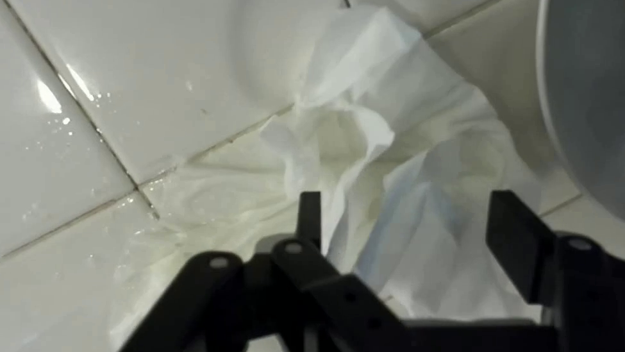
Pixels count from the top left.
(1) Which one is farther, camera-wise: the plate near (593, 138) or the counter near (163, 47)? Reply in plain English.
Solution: Measured from the camera, the farther of the plate near (593, 138) and the counter near (163, 47) is the plate.
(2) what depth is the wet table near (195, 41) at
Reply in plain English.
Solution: The distance between the lens and the wet table near (195, 41) is 0.182 m.
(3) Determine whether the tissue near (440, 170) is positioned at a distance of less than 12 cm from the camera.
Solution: nope
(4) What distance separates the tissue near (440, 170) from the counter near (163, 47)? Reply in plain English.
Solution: The tissue near (440, 170) and the counter near (163, 47) sit about 0.121 m from each other.
